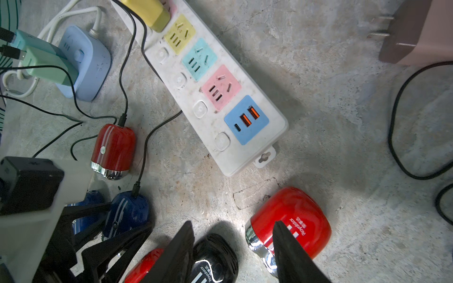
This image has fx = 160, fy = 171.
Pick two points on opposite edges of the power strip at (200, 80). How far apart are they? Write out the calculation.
Real size: about 19.4 cm
Edge pixels: (160, 32), (268, 162)
Size in pixels = sqrt((268 - 160)^2 + (162 - 32)^2) = 169 px
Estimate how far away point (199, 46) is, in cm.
17.7
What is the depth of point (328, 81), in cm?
16.0
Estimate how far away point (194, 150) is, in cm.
20.3
